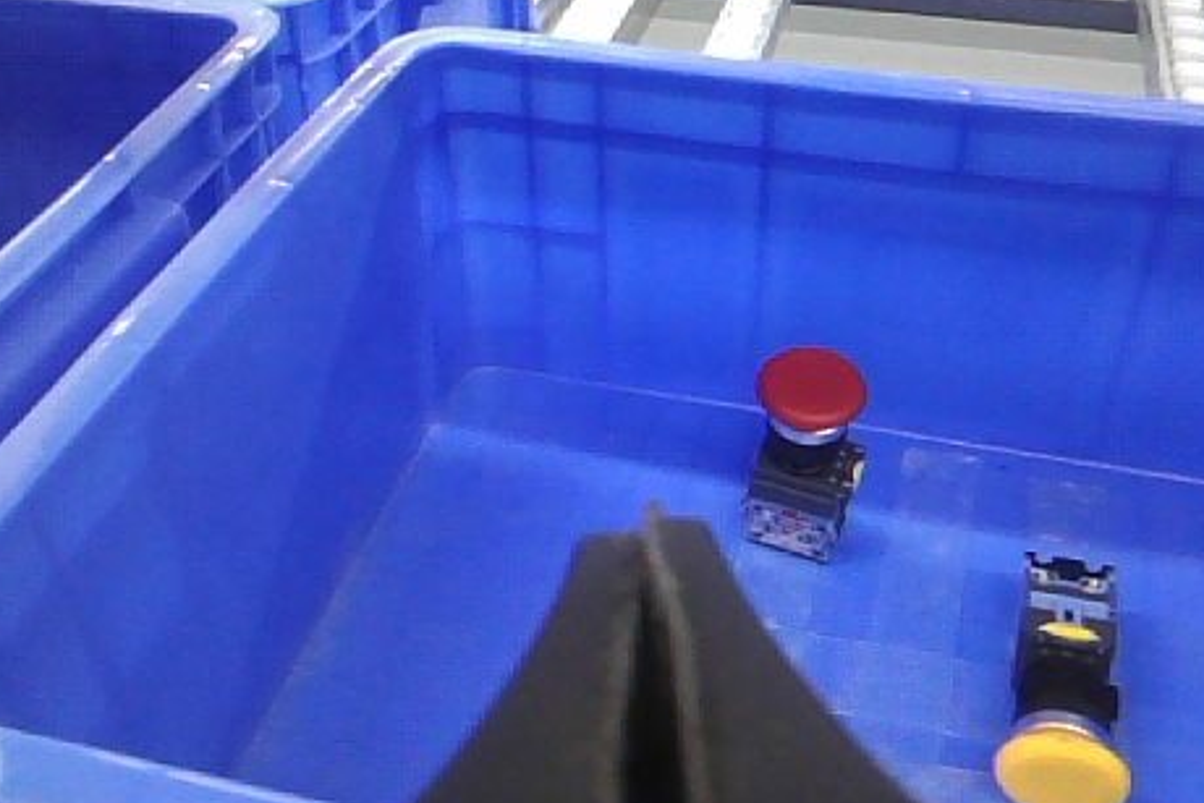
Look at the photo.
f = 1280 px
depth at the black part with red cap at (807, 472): 442 mm
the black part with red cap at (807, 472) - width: 37 mm
